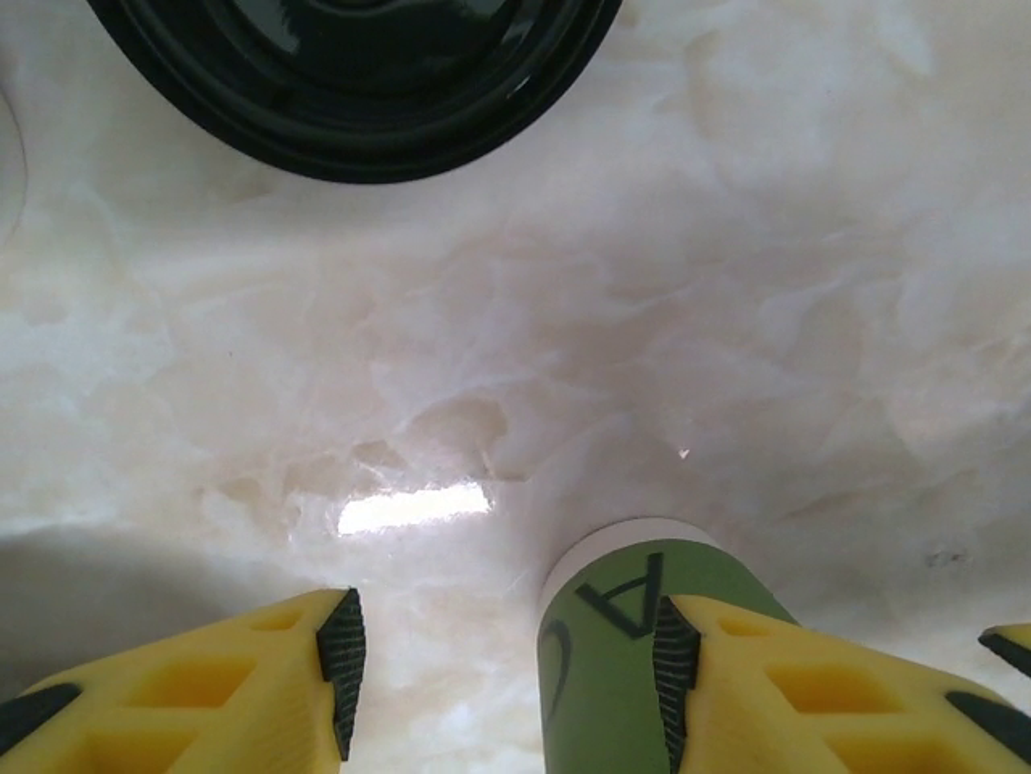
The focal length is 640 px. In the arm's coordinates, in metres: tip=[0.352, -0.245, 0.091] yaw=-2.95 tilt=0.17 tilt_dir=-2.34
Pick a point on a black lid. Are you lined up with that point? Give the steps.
Black lid: pixel (334, 89)
Going straight down, the gripper lands at: (468, 423)
Gap right in the image ≈ -0.025 m
Gap up in the image ≈ 0.076 m
Image right, in the arm's axes = (cos(yaw), sin(yaw)) = (cos(-2.95), sin(-2.95)) = (-0.982, -0.190)
Image up, in the arm's axes = (-sin(yaw), cos(yaw)) = (0.190, -0.982)
Move = gap right * image right + gap up * image up = -0.025 * (-0.982, -0.190) + 0.076 * (0.190, -0.982) = (0.039, -0.070) m
Target = tip + move = (0.352, -0.245) + (0.039, -0.070) = (0.391, -0.315) m
Length of the move = sqrt(0.039^2 + (-0.070)^2) = 0.080 m
Lined up (within 0.02 m)? 0.080 >= 0.02, so no
